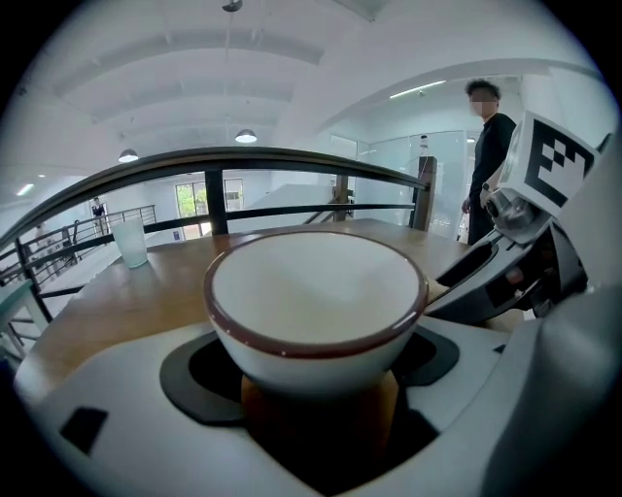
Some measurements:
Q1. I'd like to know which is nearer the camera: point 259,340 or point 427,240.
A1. point 259,340

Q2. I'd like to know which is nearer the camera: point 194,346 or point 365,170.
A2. point 194,346

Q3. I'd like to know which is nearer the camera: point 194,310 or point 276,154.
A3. point 194,310

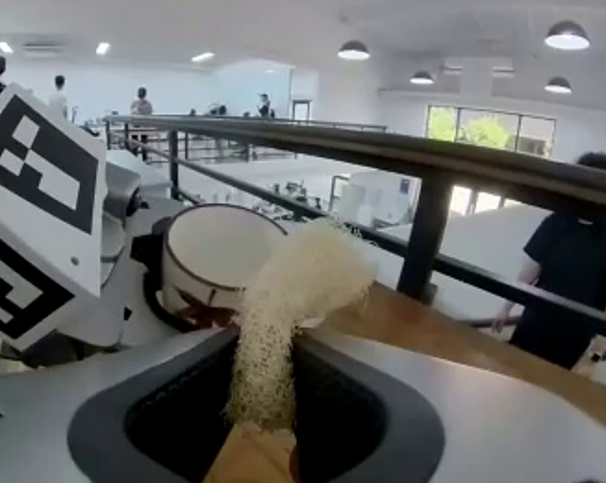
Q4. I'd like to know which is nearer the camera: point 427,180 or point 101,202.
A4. point 101,202

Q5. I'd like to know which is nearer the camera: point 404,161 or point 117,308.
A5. point 117,308

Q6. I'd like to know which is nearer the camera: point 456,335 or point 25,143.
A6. point 25,143

